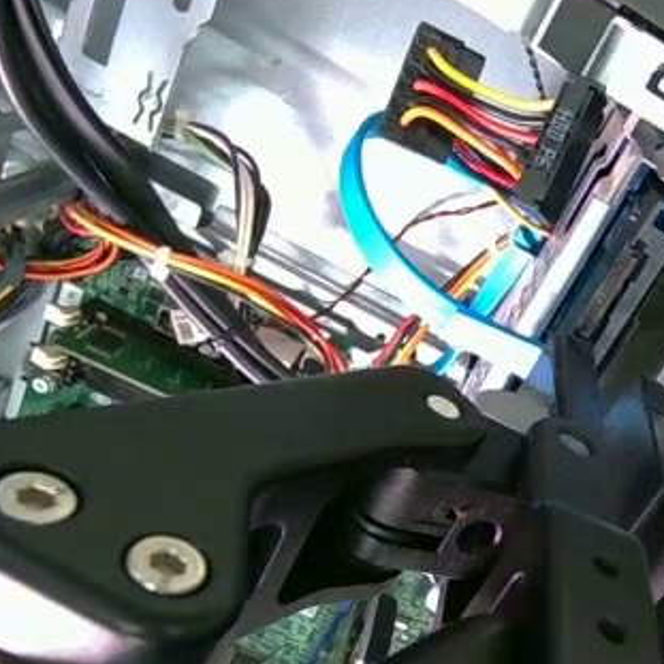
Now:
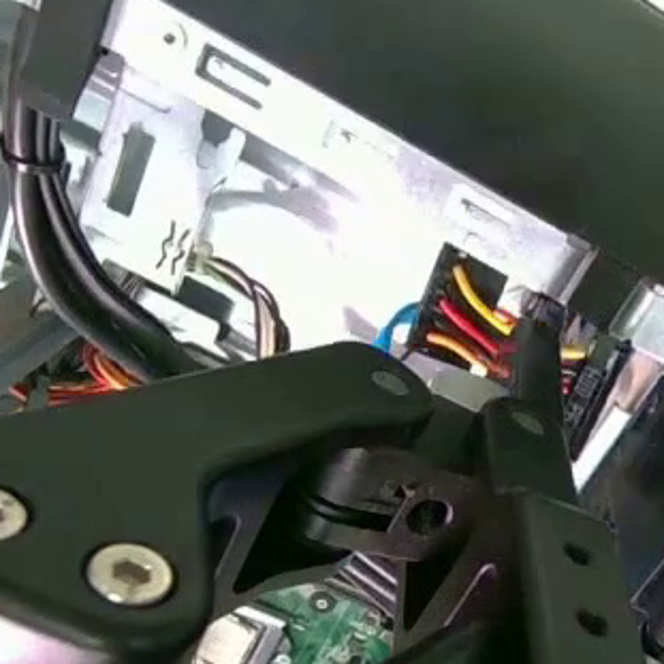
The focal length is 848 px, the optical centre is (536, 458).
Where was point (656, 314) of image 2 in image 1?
[631, 56]
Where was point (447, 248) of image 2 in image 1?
[421, 29]
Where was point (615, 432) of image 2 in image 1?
[593, 228]
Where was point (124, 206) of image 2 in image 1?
[101, 54]
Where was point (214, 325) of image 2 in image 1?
[197, 209]
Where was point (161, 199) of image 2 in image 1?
[138, 48]
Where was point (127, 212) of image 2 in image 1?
[103, 61]
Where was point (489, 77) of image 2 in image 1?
out of view
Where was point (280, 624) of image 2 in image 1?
hidden
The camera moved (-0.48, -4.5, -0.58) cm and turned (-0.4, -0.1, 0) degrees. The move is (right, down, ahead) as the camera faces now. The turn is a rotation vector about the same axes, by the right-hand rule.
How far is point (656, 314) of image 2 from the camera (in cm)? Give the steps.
Match in image 1: (631, 56)
Lens distortion: small
Without the rotation = (631, 56) rotated by (0.4, 0.1, 0) degrees = (633, 49)
Parallax in y = 49 - 314 = -265 px
Pixels from centre = 49 - 458 = -409 px
Depth = (focal length * move down - pixels from centre * move ahead) / parallax = (848 * (-4.5) - (-409) * (-0.58)) / (-265) = (-3816 - 237.22) / (-265) = -4053.22 / (-265) = 15.3 cm
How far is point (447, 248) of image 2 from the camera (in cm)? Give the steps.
Match in image 1: (421, 29)
Lens distortion: small
Without the rotation = (421, 29) rotated by (0.4, 0.1, 0) degrees = (422, 22)
Parallax in y = 22 - 248 = -226 px
Pixels from centre = 22 - 458 = -436 px
Depth = (focal length * move down - pixels from centre * move ahead) / parallax = (848 * (-4.5) - (-436) * (-0.58)) / (-226) = (-3816 - 252.88) / (-226) = -4068.88 / (-226) = 18.0 cm
